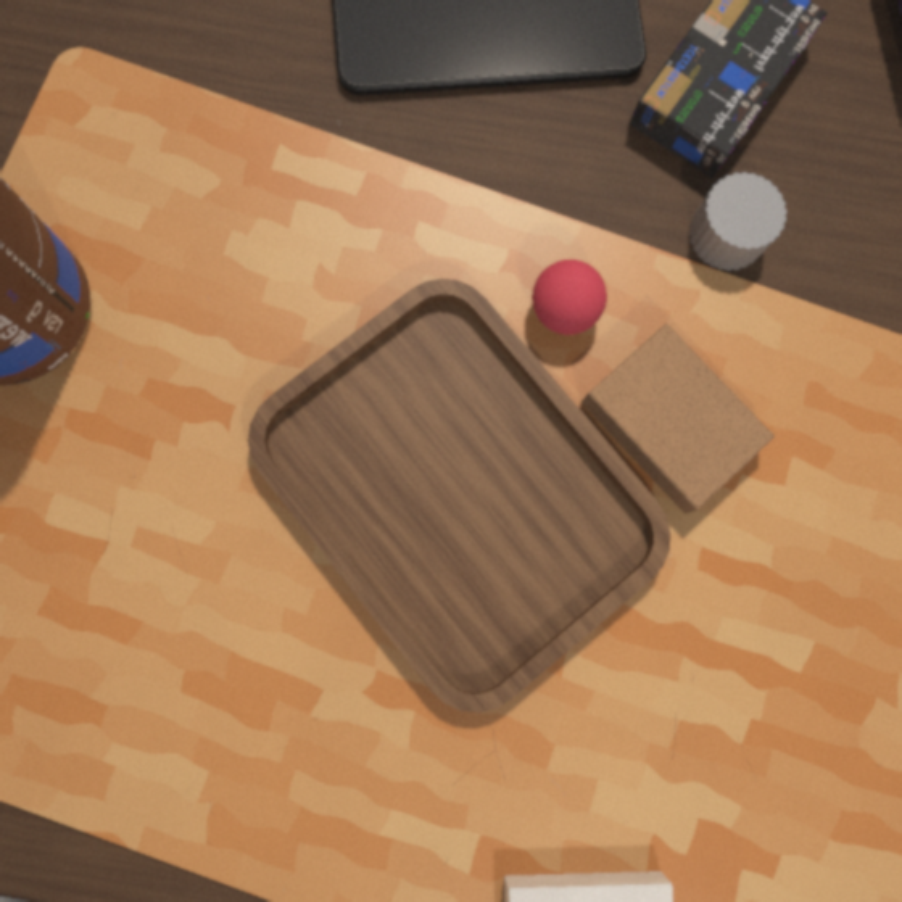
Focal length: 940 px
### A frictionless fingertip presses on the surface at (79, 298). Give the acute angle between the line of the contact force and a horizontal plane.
0 deg

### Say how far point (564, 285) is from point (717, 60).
137 millimetres

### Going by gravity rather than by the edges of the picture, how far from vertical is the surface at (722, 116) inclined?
90 deg

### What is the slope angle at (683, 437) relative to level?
0 deg

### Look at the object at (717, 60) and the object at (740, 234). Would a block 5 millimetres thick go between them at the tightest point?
yep

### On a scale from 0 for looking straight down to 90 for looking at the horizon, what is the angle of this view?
10 deg

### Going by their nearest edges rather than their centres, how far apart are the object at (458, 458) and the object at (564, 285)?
12 millimetres

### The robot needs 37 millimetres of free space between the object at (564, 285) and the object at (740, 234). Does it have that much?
yep

